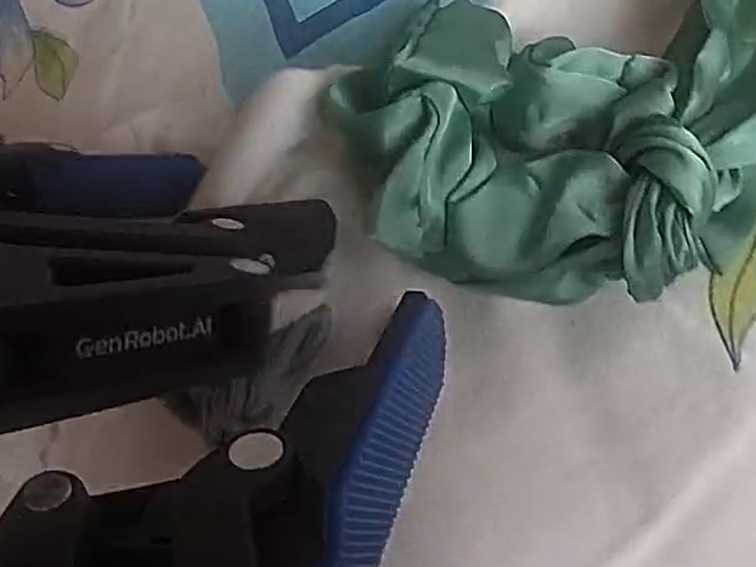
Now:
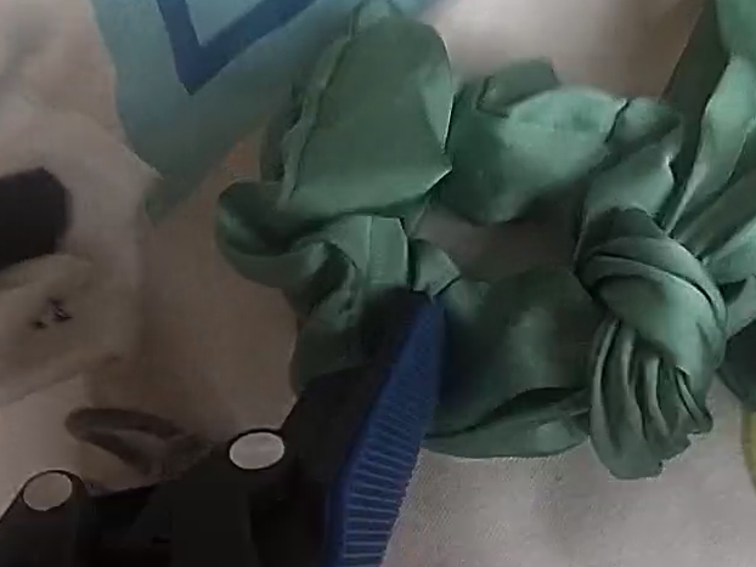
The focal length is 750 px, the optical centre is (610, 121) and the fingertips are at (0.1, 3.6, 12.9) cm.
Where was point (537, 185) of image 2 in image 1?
[573, 109]
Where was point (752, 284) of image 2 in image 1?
[726, 175]
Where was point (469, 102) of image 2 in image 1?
[521, 57]
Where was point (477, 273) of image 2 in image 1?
[531, 163]
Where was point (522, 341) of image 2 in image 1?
[574, 202]
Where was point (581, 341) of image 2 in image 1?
[617, 201]
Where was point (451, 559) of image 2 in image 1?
[484, 388]
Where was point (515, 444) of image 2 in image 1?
[544, 288]
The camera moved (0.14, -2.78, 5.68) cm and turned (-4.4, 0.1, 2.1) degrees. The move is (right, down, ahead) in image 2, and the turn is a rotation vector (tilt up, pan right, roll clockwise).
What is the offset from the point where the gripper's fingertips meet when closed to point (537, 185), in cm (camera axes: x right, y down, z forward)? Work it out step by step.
Same point in image 1: (573, 109)
Lens distortion: small
Without the rotation = (573, 109) rotated by (4.4, -0.1, -2.1) degrees = (570, 53)
Parallax in y = 53 - 185 = -132 px
Pixels from centre = 53 - 121 = -68 px
Depth = (focal length · move down - pixels from centre · move ahead) / parallax = (750 · (-2.78) - (-68) · 5.68) / (-132) = (-2085 - (-386.24)) / (-132) = -1698.76 / (-132) = 12.9 cm
Right of the camera = (x - centre x) · depth / focal length = (537 - 610) · 12.9 / 750 = -1.3 cm
Down from the camera = (y - centre y) · depth / focal length = (185 - 121) · 12.9 / 750 = 1.1 cm
Offset = (right, down, depth) - fingertips = (-1.3, 1.1, 12.9) - (0.1, 3.6, 12.9) = (-1.4, -2.5, 0.0) cm
Would closing now pinch that exact spot? no
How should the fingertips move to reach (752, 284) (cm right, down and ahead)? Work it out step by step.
Same point in image 1: (726, 175)
Lens distortion: small
Without the rotation = (726, 175) rotated by (4.4, -0.1, -2.1) degrees = (725, 113)
Parallax in y = 113 - 284 = -171 px
Pixels from centre = 113 - 121 = -8 px
Depth = (focal length · move down - pixels from centre · move ahead) / parallax = (750 · (-2.78) - (-8) · 5.68) / (-171) = (-2085 - (-45.44)) / (-171) = -2039.56 / (-171) = 11.9 cm
Right of the camera = (x - centre x) · depth / focal length = (752 - 610) · 11.9 / 750 = 2.3 cm
Down from the camera = (y - centre y) · depth / focal length = (284 - 121) · 11.9 / 750 = 2.6 cm
Offset = (right, down, depth) - fingertips = (2.3, 2.6, 11.9) - (0.1, 3.6, 12.9) = (2.2, -1.0, -1.0) cm
Would closing now pinch that exact spot? maybe
